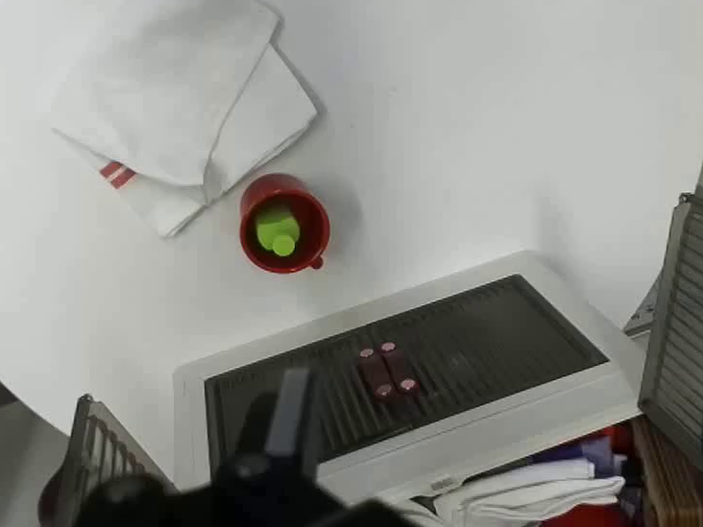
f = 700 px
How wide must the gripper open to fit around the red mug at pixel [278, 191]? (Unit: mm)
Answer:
94 mm
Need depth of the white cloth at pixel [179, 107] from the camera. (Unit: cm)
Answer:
69.7 cm
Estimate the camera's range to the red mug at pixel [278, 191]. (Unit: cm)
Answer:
72.0 cm
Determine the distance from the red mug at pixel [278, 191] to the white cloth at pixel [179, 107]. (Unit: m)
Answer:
0.126 m
